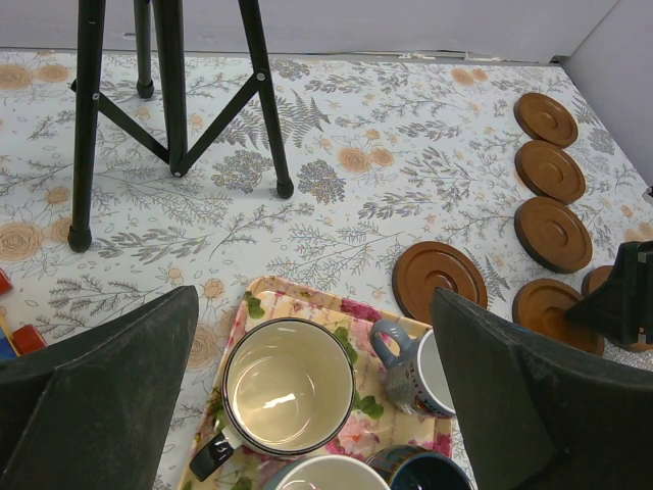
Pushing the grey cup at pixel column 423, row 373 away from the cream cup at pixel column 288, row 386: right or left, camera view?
right
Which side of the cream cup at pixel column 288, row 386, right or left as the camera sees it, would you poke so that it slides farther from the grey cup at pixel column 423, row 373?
right
